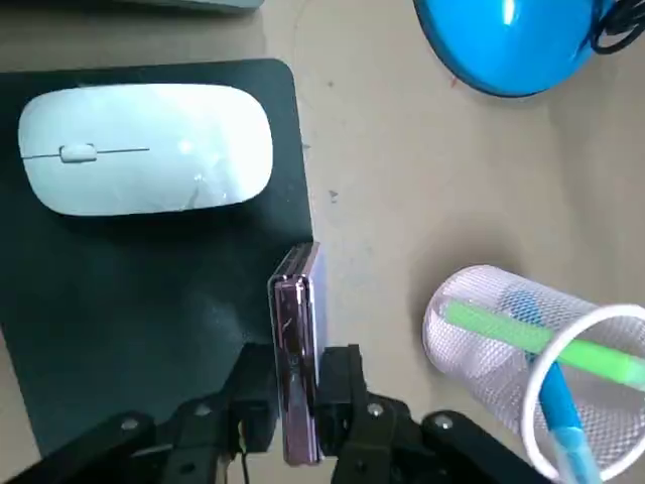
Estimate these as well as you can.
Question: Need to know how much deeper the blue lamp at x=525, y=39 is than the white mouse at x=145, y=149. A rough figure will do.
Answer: approximately 6 centimetres

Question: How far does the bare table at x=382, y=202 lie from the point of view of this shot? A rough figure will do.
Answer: approximately 24 centimetres

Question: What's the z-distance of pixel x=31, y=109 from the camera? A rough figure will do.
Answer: approximately 17 centimetres

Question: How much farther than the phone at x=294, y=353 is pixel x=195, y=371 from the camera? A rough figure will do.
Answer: approximately 10 centimetres

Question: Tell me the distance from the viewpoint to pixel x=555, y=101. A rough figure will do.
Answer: approximately 26 centimetres

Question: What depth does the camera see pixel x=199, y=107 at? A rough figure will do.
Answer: approximately 18 centimetres

